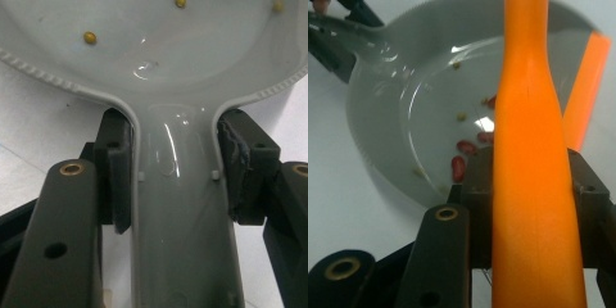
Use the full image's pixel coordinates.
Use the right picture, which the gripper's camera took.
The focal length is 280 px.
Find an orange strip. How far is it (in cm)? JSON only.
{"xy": [585, 90], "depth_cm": 19.4}
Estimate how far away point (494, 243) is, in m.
0.074
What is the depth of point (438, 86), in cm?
21.5
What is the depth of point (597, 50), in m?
0.209
